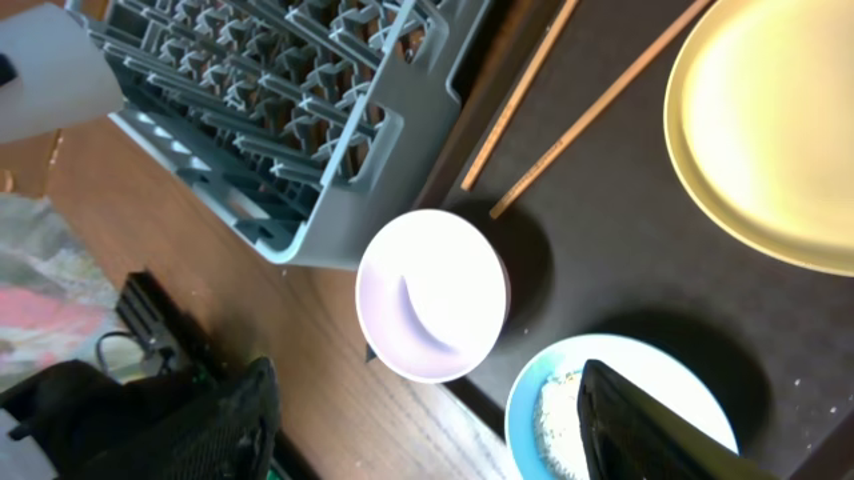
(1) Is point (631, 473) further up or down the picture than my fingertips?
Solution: Point (631, 473) is further down in the picture.
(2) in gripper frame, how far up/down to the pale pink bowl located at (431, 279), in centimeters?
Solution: The TCP, moving up or down in the tool frame to center on the pale pink bowl located at (431, 279), needs to go 10.5 centimeters down.
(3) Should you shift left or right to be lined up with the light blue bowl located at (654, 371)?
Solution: The answer is right.
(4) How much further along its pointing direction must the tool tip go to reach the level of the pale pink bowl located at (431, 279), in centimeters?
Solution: 23.5 centimeters from the fingertips.
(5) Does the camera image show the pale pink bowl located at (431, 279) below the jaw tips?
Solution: No.
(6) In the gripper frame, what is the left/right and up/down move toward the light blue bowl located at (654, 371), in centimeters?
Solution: Move 13.1 centimeters to the right and 10.0 centimeters down.
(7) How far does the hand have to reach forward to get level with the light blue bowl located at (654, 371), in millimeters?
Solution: Approx. 121 millimeters.
